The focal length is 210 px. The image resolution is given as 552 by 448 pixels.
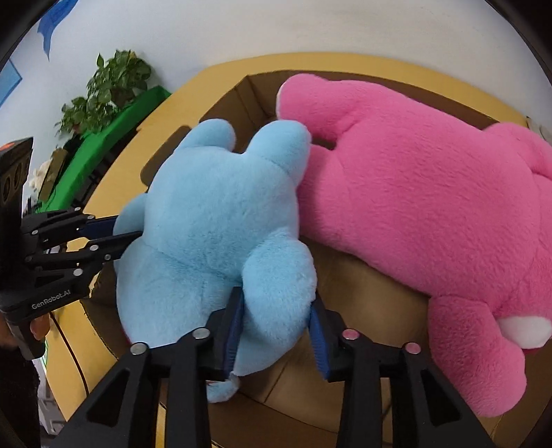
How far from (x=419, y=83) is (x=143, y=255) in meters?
0.528

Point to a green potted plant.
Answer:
(105, 92)

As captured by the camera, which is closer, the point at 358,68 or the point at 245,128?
the point at 245,128

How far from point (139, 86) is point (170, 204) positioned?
3.487 feet

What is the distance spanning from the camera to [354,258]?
6.66 inches

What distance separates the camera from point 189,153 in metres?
0.119

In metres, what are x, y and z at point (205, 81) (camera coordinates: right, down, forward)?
(-0.216, -0.450, 0.530)

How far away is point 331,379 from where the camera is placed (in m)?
0.059

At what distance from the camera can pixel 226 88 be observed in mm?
434

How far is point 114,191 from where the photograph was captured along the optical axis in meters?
0.348

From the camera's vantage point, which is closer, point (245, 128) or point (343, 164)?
point (343, 164)

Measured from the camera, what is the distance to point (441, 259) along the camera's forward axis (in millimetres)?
90

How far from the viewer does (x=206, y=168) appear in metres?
0.109

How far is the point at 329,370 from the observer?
5.8 centimetres

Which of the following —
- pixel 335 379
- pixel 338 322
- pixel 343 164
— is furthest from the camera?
pixel 343 164

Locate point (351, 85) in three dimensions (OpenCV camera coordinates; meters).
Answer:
(0.059, -0.110, 0.134)

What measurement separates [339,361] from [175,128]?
0.480 metres

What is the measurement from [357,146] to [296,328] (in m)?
0.113
